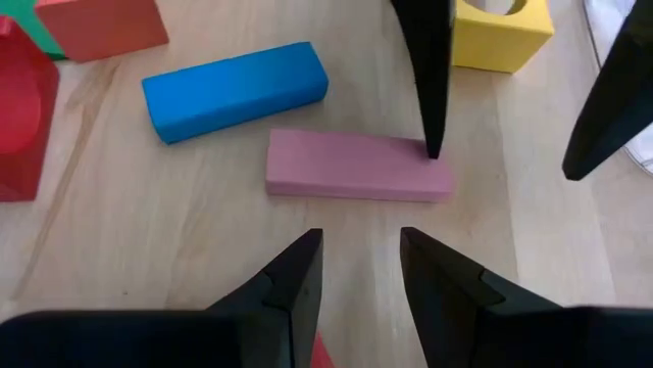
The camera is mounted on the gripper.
Reading the photo as a north-up map, which of the blue block @ (235,91) or the orange-red block @ (102,25) would you reach first when walking in from its northern edge? Answer: the orange-red block
A person facing toward the camera: which side of the flat pink block @ (356,168) is the red arch @ (20,112) on for them, right or left? Answer: right
If a robot mixed up left and right and fetched what it thought was the right one of the flat pink block @ (356,168) and the red arch @ (20,112) in this image, which would it bring, the flat pink block @ (356,168) or the red arch @ (20,112)? Answer: the red arch
If I tell a helper to swap the blue block @ (235,91) with the yellow block @ (506,30), in which direction would they carry the blue block @ (235,91) across the image, left or right? Answer: right
Suppose the image is rotated 180 degrees. Which of the orange-red block @ (102,25) or the red arch @ (20,112) would end up nearer the bottom edge? Answer: the orange-red block
With pixel columns counted from the left edge, is the orange-red block @ (102,25)'s column minus the centre column negative or positive? Answer: negative
